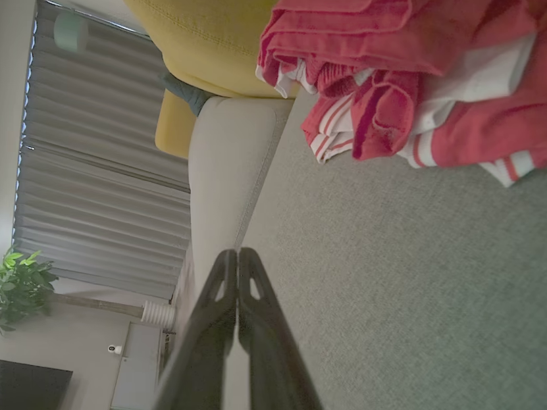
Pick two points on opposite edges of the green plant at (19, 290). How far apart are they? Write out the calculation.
Actual size ≈ 66.0 cm
Opposite edges: (4, 258), (31, 315)
Apparent size = sqrt((31 - 4)^2 + (315 - 258)^2) = 63 px
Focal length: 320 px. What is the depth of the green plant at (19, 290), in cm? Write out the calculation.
Depth = focal length * actual size / apparent size = 320 * 66.0 / 63 = 335.2 cm
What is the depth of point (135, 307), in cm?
371.9
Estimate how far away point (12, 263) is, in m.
3.306
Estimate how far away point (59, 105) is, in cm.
343.7
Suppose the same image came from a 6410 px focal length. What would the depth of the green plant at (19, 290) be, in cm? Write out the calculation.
Depth = focal length * actual size / apparent size = 6410 * 66.0 / 63 = 6715.2 cm
